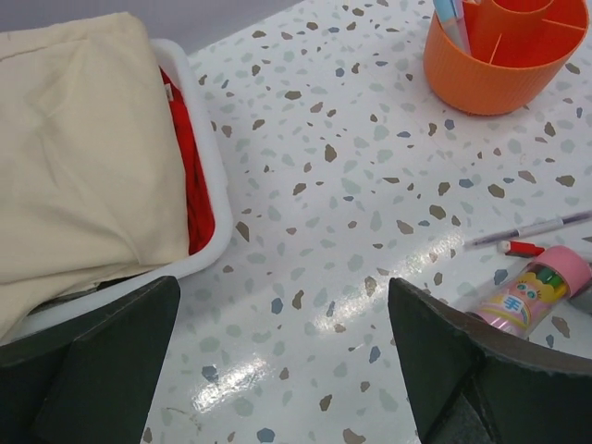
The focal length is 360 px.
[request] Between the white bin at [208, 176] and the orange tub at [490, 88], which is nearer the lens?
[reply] The white bin
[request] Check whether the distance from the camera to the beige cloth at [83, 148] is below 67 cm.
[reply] Yes
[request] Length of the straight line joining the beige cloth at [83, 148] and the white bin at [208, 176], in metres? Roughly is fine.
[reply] ~0.10 m
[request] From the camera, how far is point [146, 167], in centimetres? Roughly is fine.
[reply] ~29 cm
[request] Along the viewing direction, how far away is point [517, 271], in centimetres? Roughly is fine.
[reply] ~36 cm
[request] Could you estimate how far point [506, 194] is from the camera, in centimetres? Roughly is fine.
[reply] ~39 cm
